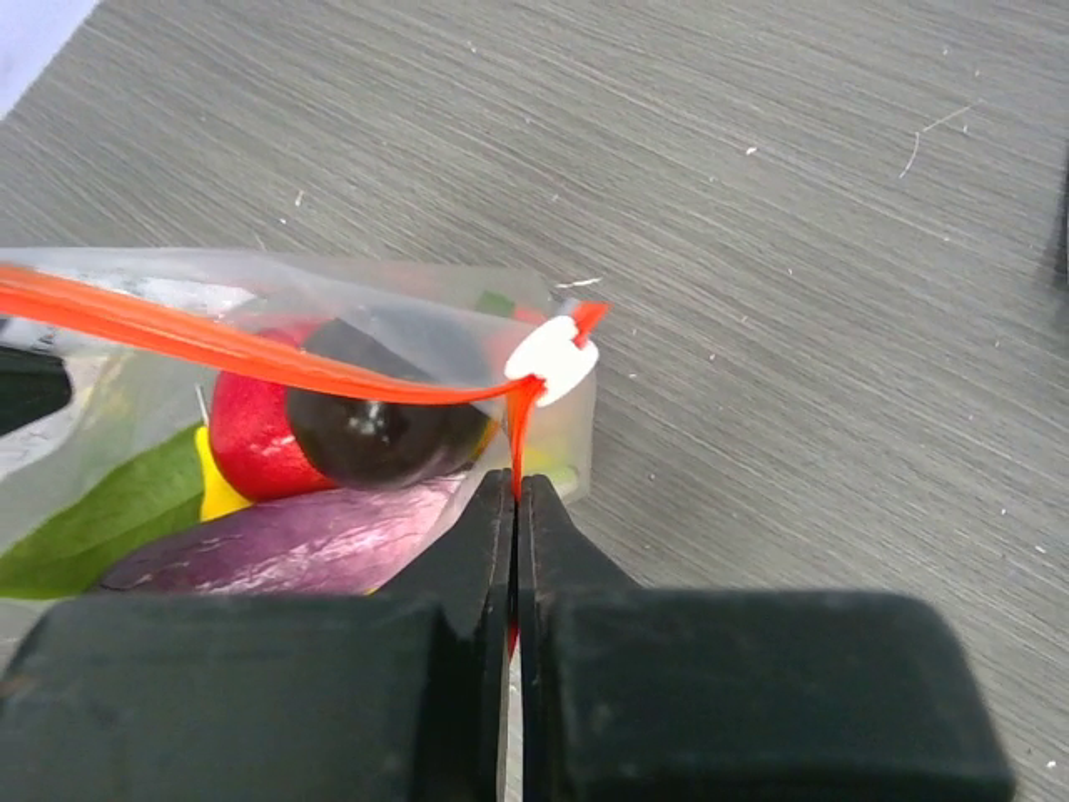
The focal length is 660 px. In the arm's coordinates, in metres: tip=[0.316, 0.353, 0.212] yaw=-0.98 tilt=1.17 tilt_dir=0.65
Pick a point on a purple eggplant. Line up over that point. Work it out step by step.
Purple eggplant: at (331, 542)
Where the gripper would land: (579, 552)
Gap right in the picture: about -0.070 m
Gap up in the picture: about -0.006 m
Picture right, in the arm's axes = (cos(yaw), sin(yaw)) = (cos(-0.98), sin(-0.98)) = (0.557, -0.830)
Picture up, in the arm's axes = (-sin(yaw), cos(yaw)) = (0.830, 0.557)
Move = gap right * picture right + gap up * picture up = -0.070 * (0.557, -0.830) + (-0.006) * (0.830, 0.557) = (-0.044, 0.055) m
Goal = tip + move = (0.316, 0.353) + (-0.044, 0.055) = (0.272, 0.408) m
Distance to move = sqrt((-0.044)^2 + 0.055^2) = 0.070 m
Lined up before moving (within 0.02 m)? 0.070 >= 0.02, so no
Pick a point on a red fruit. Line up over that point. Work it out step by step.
Red fruit: at (261, 460)
Where the gripper would land: (579, 552)
Gap right in the picture: about -0.099 m
Gap up in the picture: about 0.023 m
Picture right, in the arm's axes = (cos(yaw), sin(yaw)) = (cos(-0.98), sin(-0.98)) = (0.557, -0.830)
Picture up, in the arm's axes = (-sin(yaw), cos(yaw)) = (0.830, 0.557)
Move = gap right * picture right + gap up * picture up = -0.099 * (0.557, -0.830) + 0.023 * (0.830, 0.557) = (-0.036, 0.095) m
Goal = tip + move = (0.316, 0.353) + (-0.036, 0.095) = (0.280, 0.448) m
Distance to move = sqrt((-0.036)^2 + 0.095^2) = 0.102 m
Lined up before moving (within 0.02 m)? 0.102 >= 0.02, so no
